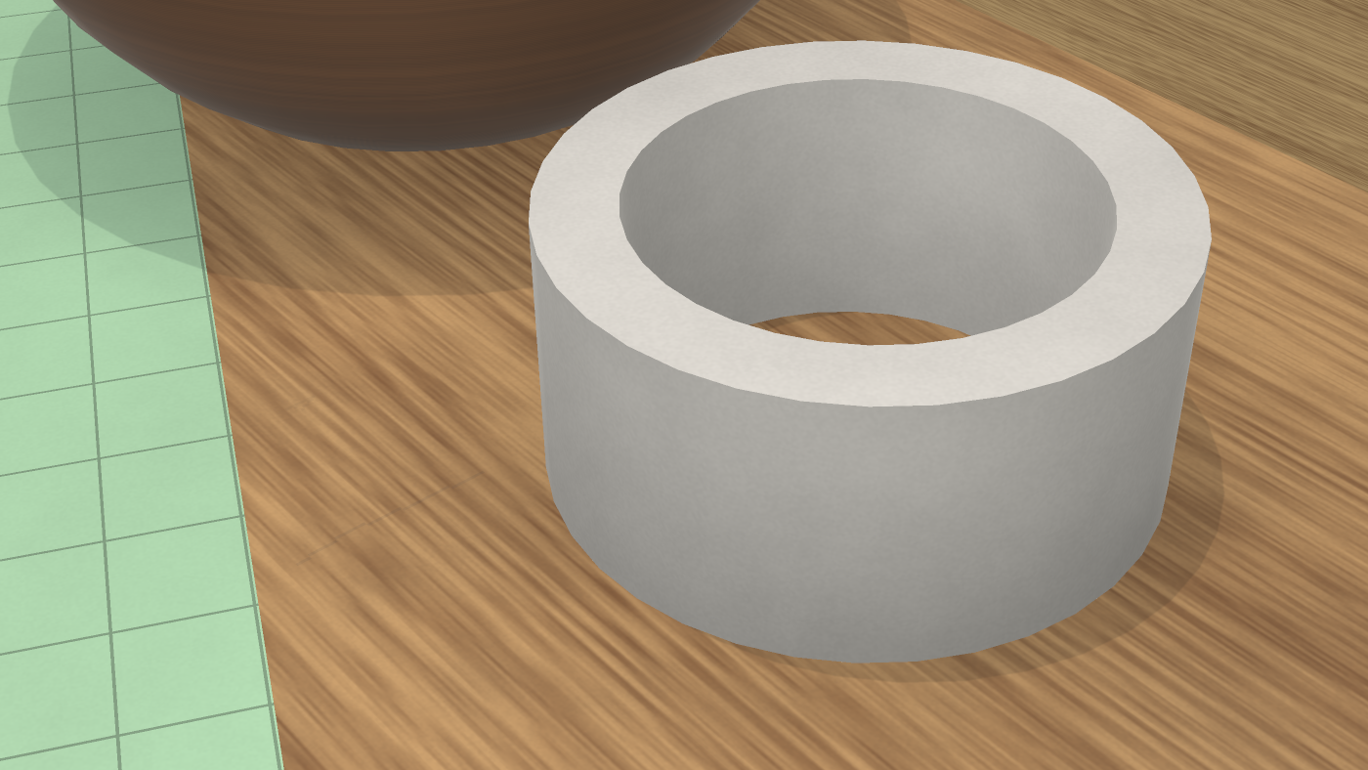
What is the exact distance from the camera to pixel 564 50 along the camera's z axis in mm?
356

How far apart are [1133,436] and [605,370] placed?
7.7 centimetres

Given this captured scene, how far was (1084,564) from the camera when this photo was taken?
0.967 ft

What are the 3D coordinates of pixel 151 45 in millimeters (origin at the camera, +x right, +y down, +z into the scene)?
(-97, -62, 362)

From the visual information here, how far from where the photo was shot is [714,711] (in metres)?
0.286

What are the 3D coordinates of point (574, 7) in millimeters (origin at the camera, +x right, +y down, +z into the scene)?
(-19, -66, 347)

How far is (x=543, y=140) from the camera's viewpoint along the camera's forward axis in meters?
0.415

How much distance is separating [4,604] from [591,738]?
0.313 ft

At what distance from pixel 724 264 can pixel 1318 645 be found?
0.391 feet

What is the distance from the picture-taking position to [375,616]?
30.2 centimetres

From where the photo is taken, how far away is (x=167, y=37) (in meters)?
0.355

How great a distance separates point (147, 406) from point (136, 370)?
11 mm

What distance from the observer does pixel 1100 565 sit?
0.299 meters

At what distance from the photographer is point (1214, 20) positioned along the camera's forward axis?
1769 mm

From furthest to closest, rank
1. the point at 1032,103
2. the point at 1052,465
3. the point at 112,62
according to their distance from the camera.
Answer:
the point at 112,62 → the point at 1032,103 → the point at 1052,465

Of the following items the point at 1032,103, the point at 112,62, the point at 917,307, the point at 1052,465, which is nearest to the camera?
the point at 1052,465

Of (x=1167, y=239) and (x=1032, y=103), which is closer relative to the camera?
(x=1167, y=239)

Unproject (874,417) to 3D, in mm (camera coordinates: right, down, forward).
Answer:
(25, 4, 265)

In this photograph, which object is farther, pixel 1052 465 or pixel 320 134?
pixel 320 134

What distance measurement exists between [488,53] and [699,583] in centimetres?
11.1

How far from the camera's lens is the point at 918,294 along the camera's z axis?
0.359 meters

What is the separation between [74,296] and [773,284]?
13.1 centimetres
